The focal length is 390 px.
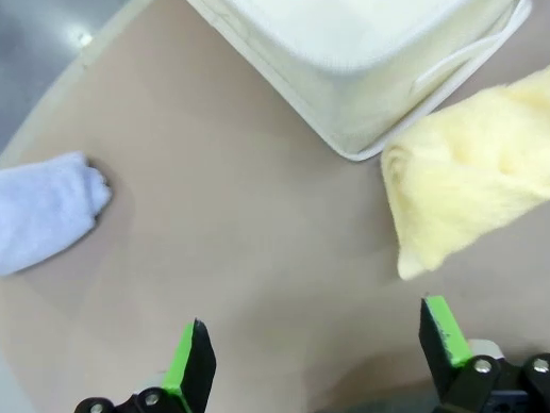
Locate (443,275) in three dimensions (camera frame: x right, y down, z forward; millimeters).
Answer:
(120, 49, 254)

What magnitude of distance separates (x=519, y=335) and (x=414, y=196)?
16.1cm

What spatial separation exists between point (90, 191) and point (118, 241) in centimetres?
5.0

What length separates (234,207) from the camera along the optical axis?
29.4 centimetres

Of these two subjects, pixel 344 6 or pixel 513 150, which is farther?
pixel 344 6

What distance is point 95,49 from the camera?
1432mm

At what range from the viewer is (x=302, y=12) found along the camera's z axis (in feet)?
0.94

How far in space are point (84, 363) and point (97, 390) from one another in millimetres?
29

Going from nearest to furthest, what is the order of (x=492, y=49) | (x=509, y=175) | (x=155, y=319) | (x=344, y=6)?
(x=509, y=175)
(x=492, y=49)
(x=344, y=6)
(x=155, y=319)

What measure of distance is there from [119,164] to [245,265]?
0.15 m

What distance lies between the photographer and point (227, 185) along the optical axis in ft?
0.97

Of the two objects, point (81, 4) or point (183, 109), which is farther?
point (81, 4)

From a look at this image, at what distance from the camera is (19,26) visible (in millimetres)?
1625

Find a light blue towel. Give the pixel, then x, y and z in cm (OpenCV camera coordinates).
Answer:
[12,213], at (-22.2, 0.6, 27.3)

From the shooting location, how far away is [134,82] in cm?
32.5

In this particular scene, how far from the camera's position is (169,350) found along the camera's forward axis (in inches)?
11.88

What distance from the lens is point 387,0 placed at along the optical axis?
0.27 meters

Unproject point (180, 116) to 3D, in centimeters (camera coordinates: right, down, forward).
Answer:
(-7.9, -7.5, 31.1)
